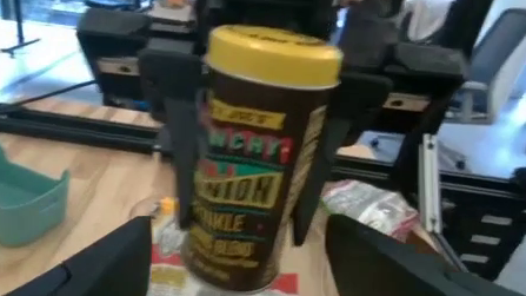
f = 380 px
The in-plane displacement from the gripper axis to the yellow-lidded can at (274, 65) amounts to 0.010 m right and 0.044 m up.
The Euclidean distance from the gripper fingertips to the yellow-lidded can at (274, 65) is 0.054 m.
